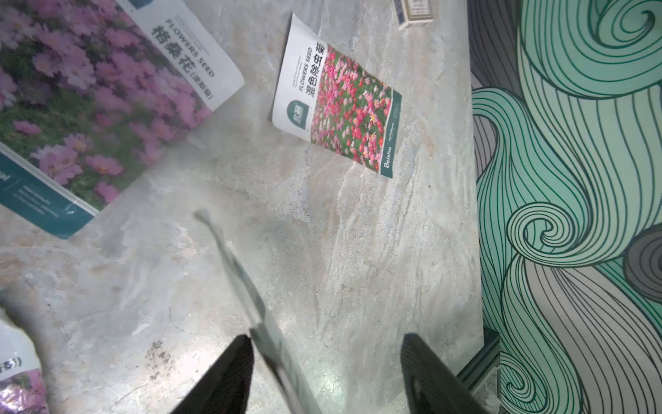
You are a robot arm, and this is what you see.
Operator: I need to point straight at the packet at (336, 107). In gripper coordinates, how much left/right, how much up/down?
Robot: Right: 1.2 cm and up: 6.8 cm.
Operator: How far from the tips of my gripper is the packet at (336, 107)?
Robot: Roughly 23.1 cm.
